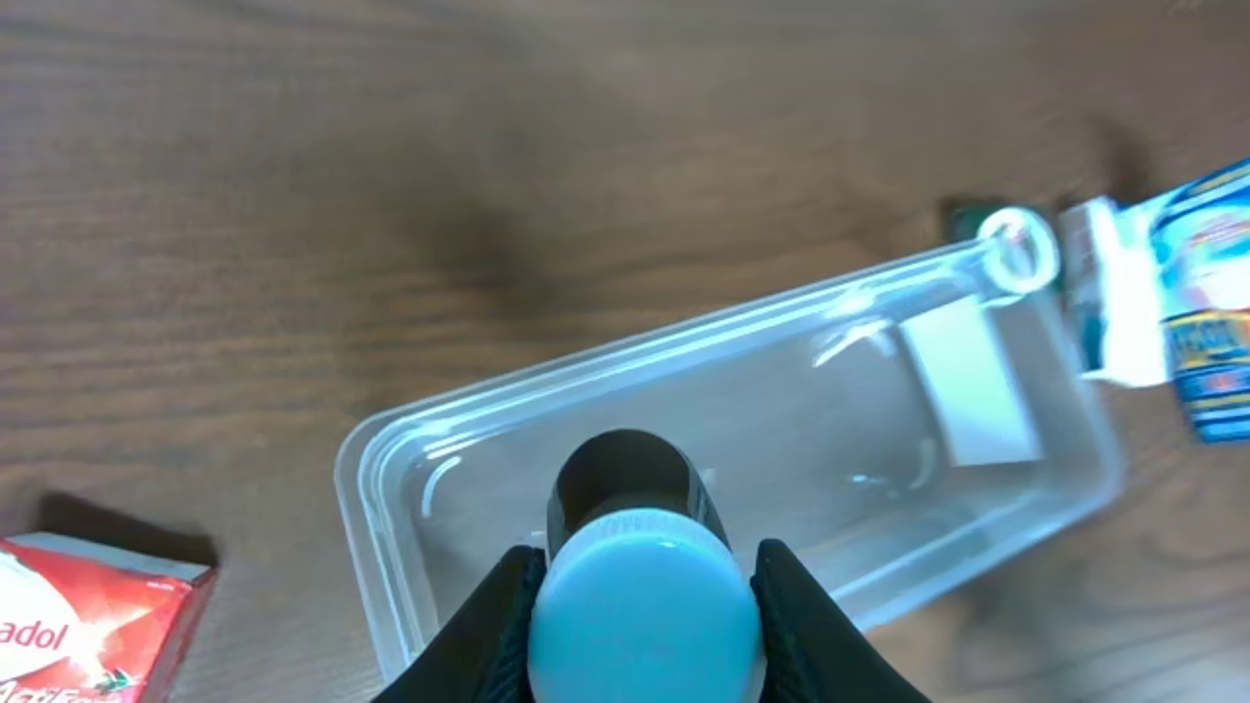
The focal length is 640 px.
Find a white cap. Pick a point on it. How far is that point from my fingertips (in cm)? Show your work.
Where the fingertips would meet: at (623, 576), depth ≈ 9.5 cm
White cap: at (645, 625), depth ≈ 7.7 cm
Forward = object depth - fingertip depth = 7.7 - 9.5 = -1.8 cm
Right of the fingertips ≈ 0.3 cm
Down from the fingertips ≈ 0.0 cm
Total distance = sqrt(forward^2 + right^2 + down^2) = sqrt((-1.8)^2 + 0.3^2 + 0.0^2) = 1.8 cm
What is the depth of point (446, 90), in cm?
35.2
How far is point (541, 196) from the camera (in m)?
0.352
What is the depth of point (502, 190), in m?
0.347
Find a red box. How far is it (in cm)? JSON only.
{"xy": [102, 604], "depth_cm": 23.2}
